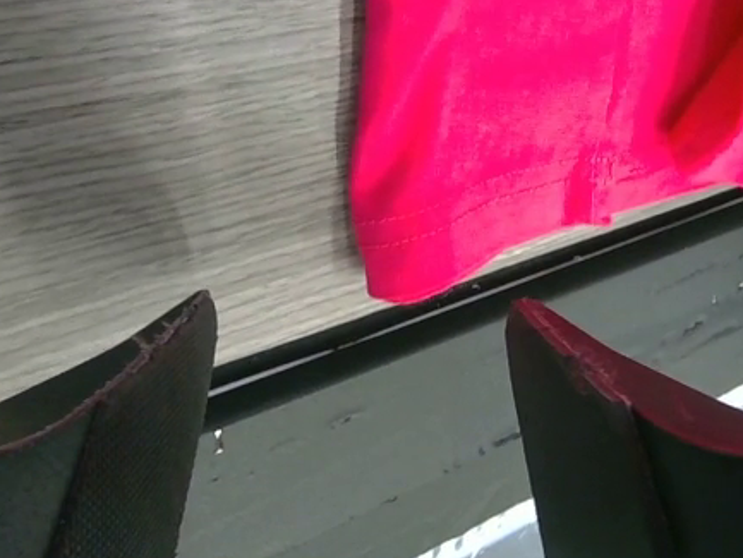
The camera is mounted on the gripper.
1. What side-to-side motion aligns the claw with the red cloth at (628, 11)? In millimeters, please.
From here, 71 mm to the right.
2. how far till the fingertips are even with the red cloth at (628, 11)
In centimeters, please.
7.9 cm.
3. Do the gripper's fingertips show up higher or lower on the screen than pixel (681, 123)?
In the frame, the gripper's fingertips appear lower than pixel (681, 123).
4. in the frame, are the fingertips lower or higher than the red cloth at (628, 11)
The fingertips are lower in the frame.
